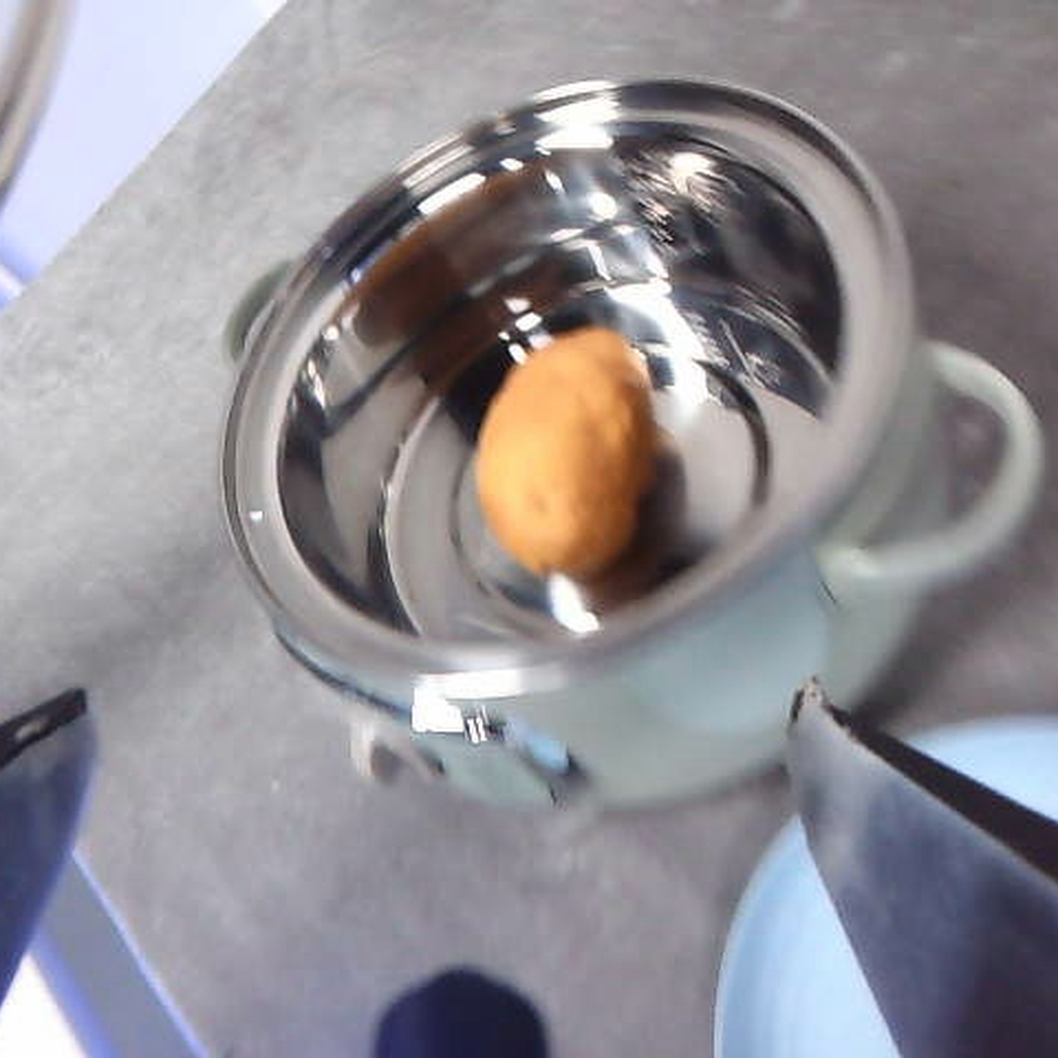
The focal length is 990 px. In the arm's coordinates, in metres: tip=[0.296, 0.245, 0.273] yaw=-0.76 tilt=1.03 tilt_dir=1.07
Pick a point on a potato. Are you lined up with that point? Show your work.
Potato: at (567, 450)
Going straight down, the gripper lands at: (723, 1011)
Offset right in the image ≈ -0.015 m
Offset up in the image ≈ 0.164 m
Image right, in the arm's axes = (cos(yaw), sin(yaw)) = (cos(-0.76), sin(-0.76)) = (0.725, -0.689)
Image up, in the arm's axes = (-sin(yaw), cos(yaw)) = (0.689, 0.725)
Move = offset right × image right + offset up × image up = -0.015 × (0.725, -0.689) + 0.164 × (0.689, 0.725) = (0.102, 0.129) m
New position = tip + move = (0.296, 0.245) + (0.102, 0.129) = (0.398, 0.374) m
Distance to move = √(0.102² + 0.129²) = 0.164 m
Lined up (within 0.02 m)? 0.164 ≥ 0.02, so no
